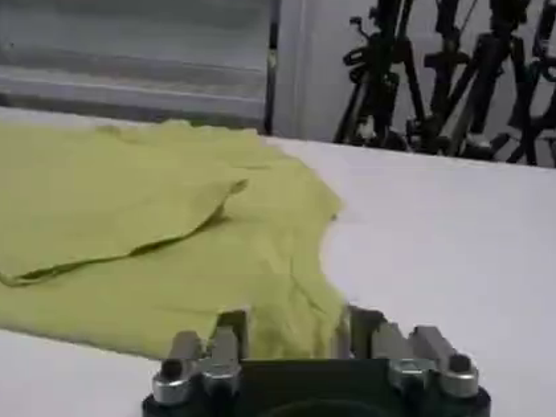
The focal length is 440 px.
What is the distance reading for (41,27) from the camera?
1342 mm

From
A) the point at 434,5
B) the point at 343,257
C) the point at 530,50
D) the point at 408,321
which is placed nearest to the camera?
the point at 408,321

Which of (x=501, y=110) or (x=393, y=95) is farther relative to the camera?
(x=501, y=110)

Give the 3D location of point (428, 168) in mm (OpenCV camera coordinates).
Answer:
(161, -42, 466)

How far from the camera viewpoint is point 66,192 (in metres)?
0.347

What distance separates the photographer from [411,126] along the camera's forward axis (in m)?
1.076

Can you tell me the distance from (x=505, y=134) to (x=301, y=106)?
609 millimetres

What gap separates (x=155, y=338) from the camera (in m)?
0.205

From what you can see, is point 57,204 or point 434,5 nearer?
point 57,204

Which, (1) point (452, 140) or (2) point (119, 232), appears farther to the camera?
(1) point (452, 140)

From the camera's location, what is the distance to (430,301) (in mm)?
250

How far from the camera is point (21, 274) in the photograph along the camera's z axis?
241mm

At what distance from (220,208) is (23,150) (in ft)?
0.757

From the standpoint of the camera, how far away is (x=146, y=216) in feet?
1.014

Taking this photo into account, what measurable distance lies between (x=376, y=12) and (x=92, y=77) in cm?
72.8

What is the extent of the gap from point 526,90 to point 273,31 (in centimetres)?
69.4

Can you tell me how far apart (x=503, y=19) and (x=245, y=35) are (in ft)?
2.198

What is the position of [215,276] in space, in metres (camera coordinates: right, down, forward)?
(-0.037, 0.040, 0.257)

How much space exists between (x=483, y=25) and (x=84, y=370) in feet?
4.719

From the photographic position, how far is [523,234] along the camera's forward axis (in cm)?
33.7

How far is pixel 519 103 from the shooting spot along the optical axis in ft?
3.671

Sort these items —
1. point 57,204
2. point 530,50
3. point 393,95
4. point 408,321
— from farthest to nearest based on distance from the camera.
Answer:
point 530,50, point 393,95, point 57,204, point 408,321

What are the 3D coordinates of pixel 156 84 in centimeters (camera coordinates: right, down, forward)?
(-29.9, -30.6, 110.9)
